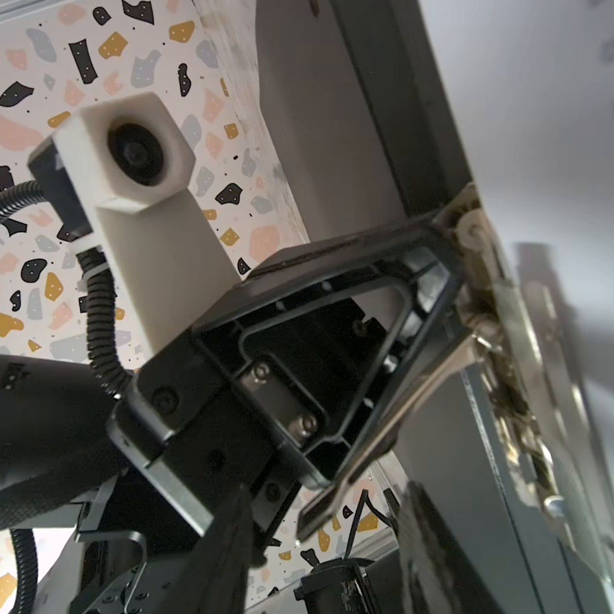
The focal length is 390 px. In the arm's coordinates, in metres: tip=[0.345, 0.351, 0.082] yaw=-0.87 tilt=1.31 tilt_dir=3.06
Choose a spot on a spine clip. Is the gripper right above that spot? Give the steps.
Spine clip: pixel (544, 395)
Going straight down, the gripper lands at: (513, 415)
Error right in the image ≈ -0.003 m
Error up in the image ≈ 0.018 m
Image right, in the arm's axes = (cos(yaw), sin(yaw)) = (cos(-0.87), sin(-0.87)) = (0.645, -0.764)
Image up, in the arm's axes = (-sin(yaw), cos(yaw)) = (0.764, 0.645)
Move = error right · image right + error up · image up = -0.003 · (0.645, -0.764) + 0.018 · (0.764, 0.645) = (0.012, 0.014) m
New position = tip + move = (0.345, 0.351) + (0.012, 0.014) = (0.357, 0.365) m
Distance to move = √(0.012² + 0.014²) = 0.018 m
Lined up (within 0.02 m)? 0.018 < 0.02, so yes
